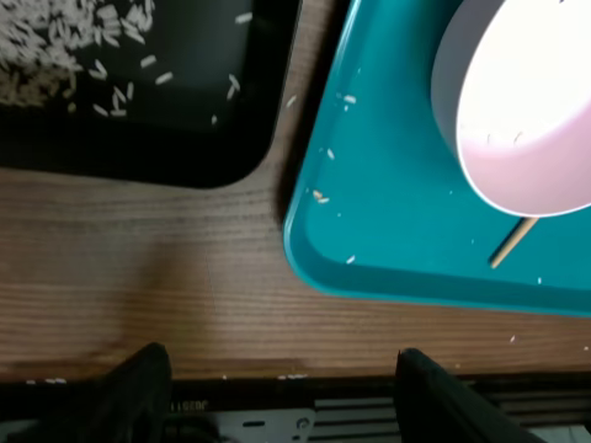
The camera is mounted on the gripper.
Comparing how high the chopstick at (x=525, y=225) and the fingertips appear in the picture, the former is higher.
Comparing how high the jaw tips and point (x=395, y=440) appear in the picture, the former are higher.
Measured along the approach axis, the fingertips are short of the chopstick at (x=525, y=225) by 15 cm.
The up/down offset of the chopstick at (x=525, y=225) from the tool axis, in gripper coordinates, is 4 cm down.
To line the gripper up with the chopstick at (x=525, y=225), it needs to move 15 cm right.
